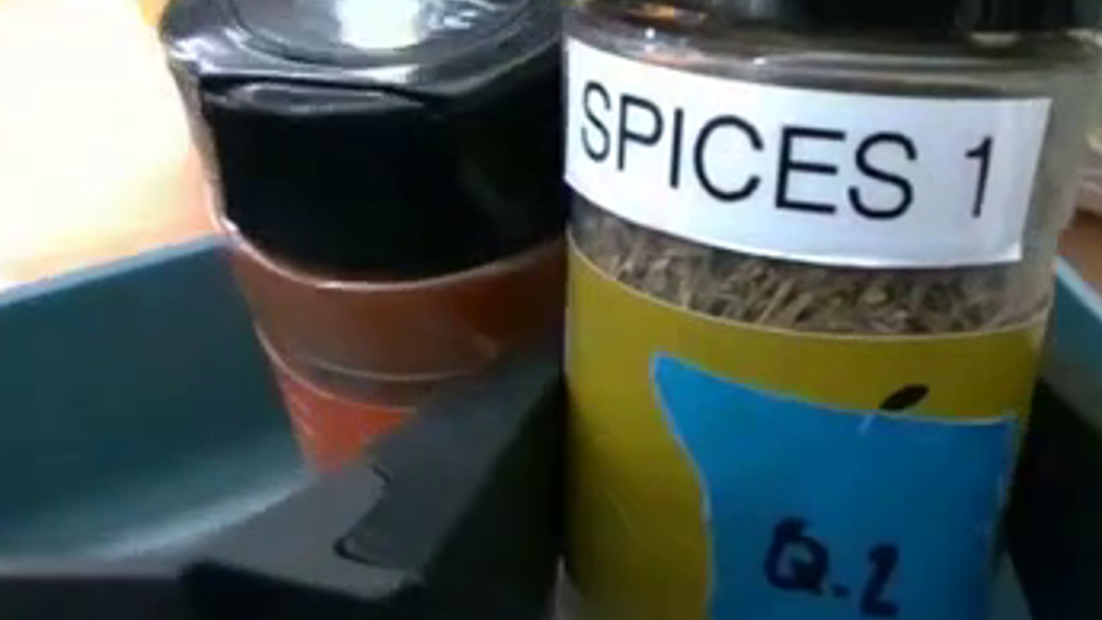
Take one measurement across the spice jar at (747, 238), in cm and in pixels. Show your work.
Physical size: about 3.8 cm
Edges: (568, 224), (1052, 264)
Apparent size = sqrt((1052 - 568)^2 + (264 - 224)^2) = 486 px
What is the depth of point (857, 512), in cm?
7.8
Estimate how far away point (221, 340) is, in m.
0.157
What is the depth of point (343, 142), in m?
0.086
